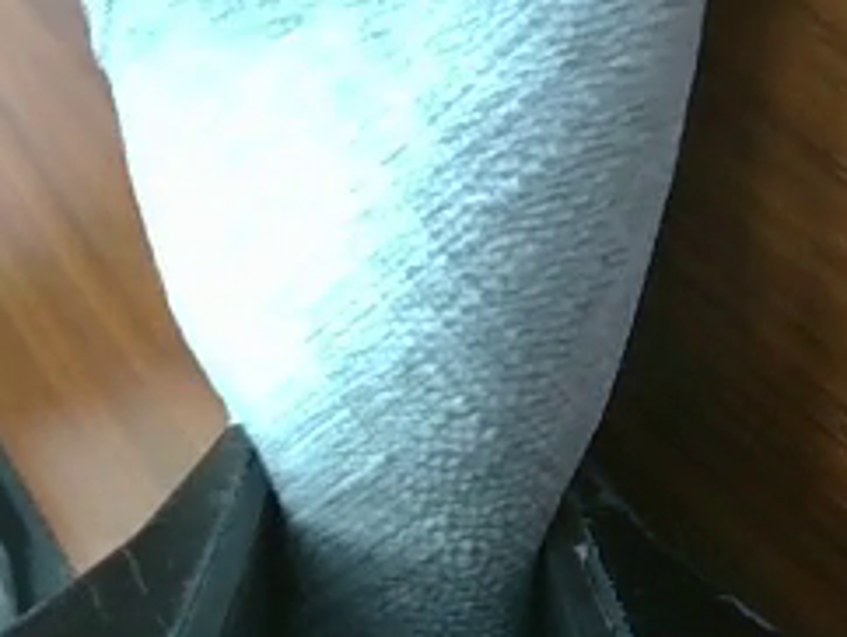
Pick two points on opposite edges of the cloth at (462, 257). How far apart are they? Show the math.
Actual size: about 4.2 cm
Opposite edges: (143, 212), (639, 283)
Size in pixels = sqrt((639 - 143)^2 + (283 - 212)^2) = 501 px
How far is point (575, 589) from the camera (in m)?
0.097
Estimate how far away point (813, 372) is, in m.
0.114
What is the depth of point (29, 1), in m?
0.250
